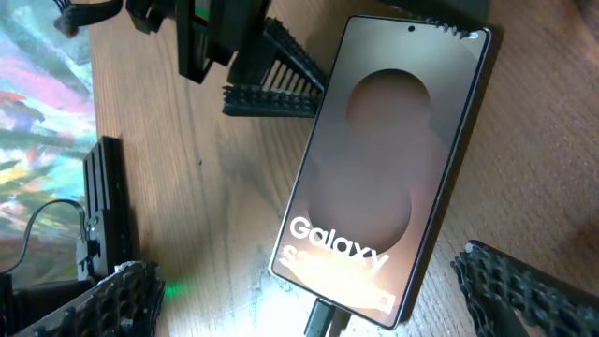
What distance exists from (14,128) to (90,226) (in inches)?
26.79

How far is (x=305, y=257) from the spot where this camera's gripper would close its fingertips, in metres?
0.09

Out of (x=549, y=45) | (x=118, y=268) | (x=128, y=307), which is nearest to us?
(x=128, y=307)

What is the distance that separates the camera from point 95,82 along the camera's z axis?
47.9 cm

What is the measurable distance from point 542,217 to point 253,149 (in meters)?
0.19

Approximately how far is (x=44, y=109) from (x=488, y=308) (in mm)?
975

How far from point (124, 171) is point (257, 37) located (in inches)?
11.03

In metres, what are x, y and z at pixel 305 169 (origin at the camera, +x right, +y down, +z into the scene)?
(0.006, 0.002, 0.193)

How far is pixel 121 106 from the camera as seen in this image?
1.337 ft

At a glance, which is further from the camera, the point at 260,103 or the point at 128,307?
the point at 260,103

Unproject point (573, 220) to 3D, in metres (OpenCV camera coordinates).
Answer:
(0.117, 0.022, 0.127)

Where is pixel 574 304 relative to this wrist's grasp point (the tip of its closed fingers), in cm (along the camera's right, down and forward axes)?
(5.5, -0.8, -3.5)

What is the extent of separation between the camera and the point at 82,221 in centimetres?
34.0

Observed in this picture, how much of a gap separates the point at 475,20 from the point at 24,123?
101.2 centimetres

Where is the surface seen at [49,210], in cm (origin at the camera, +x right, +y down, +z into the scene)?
(-92.2, 16.0, 111.9)

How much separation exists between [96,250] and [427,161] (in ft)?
1.09

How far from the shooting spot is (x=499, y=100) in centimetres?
14.9

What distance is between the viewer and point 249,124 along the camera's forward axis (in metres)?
0.25

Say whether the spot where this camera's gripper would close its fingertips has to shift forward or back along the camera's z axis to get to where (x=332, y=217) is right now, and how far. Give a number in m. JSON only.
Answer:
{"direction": "forward", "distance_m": 0.085}

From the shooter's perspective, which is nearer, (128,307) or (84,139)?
(128,307)

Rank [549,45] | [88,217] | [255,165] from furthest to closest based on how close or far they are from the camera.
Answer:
[88,217], [255,165], [549,45]

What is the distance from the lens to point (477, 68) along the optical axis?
148 mm

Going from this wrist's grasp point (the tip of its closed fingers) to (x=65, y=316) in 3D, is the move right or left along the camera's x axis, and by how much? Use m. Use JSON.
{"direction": "left", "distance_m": 0.048}

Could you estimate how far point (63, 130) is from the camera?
2.703 feet

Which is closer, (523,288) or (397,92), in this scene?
(523,288)

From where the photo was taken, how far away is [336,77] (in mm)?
184

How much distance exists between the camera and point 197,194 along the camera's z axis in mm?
278
